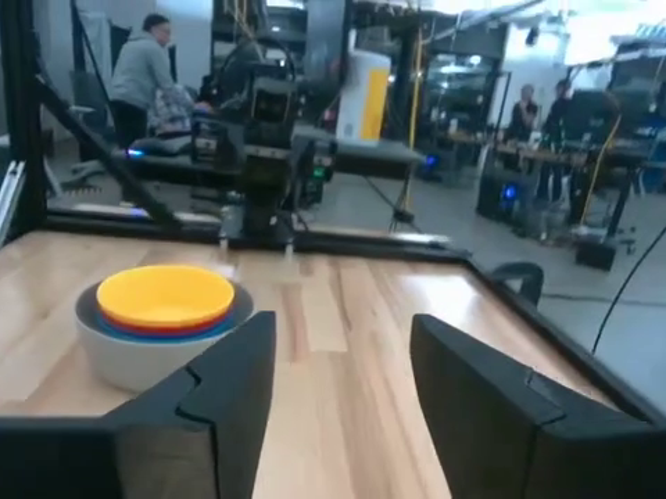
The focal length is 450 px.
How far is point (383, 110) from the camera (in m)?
1.128
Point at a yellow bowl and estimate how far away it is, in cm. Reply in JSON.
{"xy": [157, 295], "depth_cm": 42.8}
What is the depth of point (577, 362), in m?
0.493
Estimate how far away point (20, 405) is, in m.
0.346
